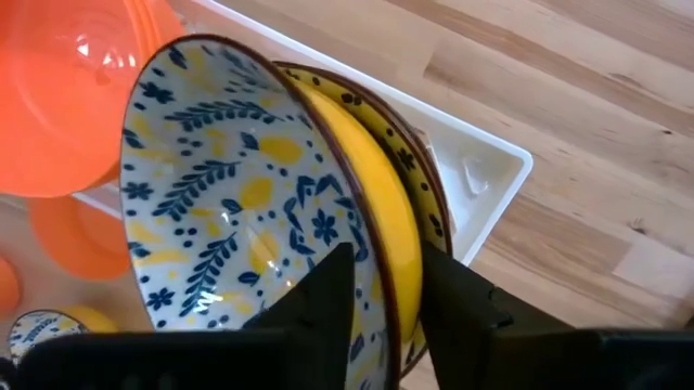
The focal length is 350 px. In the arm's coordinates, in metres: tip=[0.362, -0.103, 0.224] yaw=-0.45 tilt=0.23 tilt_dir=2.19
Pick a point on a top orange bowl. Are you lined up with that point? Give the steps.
Top orange bowl: pixel (78, 43)
Going straight down, the gripper lands at: (388, 254)
Gap right in the image ≈ -0.160 m
Gap up in the image ≈ 0.074 m
Image right, in the arm's axes = (cos(yaw), sin(yaw)) = (cos(-0.45), sin(-0.45)) = (0.900, -0.435)
Image up, in the arm's axes = (-sin(yaw), cos(yaw)) = (0.435, 0.900)
Move = gap right · image right + gap up · image up = -0.160 · (0.900, -0.435) + 0.074 · (0.435, 0.900) = (-0.112, 0.136) m
New position = tip + move = (0.362, -0.103) + (-0.112, 0.136) = (0.250, 0.033) m
Length of the move = √((-0.112)² + 0.136²) = 0.176 m
Lined up (within 0.02 m)? 0.176 ≥ 0.02, so no
